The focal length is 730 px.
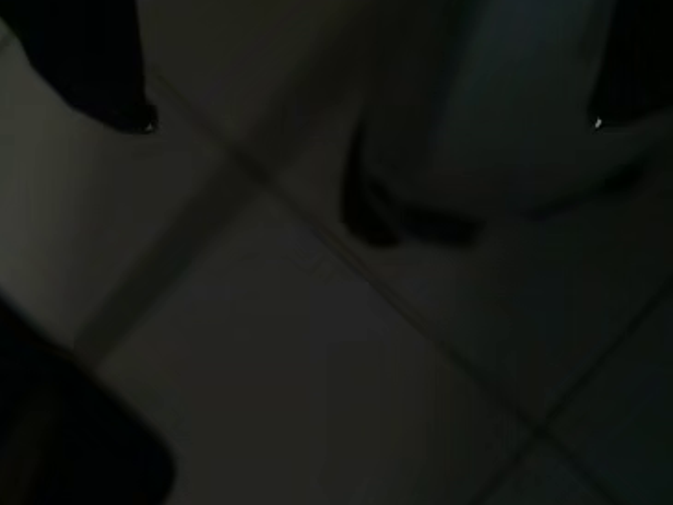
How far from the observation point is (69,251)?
0.63 metres

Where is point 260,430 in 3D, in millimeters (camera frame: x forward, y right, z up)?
(637, -65, -152)

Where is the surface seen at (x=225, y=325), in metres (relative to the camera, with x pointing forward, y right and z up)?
(0.632, -0.095, -0.063)

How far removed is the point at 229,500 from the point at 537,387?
280mm

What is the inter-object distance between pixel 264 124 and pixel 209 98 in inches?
2.09

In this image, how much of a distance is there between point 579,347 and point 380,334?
16.9 cm

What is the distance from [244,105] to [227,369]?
0.23m

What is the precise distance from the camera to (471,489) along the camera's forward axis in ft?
2.10

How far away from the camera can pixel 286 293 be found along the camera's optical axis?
632 mm

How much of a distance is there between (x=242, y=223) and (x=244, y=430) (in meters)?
0.18

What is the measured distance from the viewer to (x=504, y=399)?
2.092ft

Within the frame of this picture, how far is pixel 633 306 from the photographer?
63.3 centimetres

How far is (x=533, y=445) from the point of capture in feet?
2.10

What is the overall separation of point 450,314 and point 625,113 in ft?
1.77

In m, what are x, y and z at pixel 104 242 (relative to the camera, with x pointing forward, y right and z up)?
(0.628, -0.201, 0.008)

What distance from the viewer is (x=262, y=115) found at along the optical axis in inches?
24.63

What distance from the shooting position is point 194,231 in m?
0.63

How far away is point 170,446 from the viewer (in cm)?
63.6
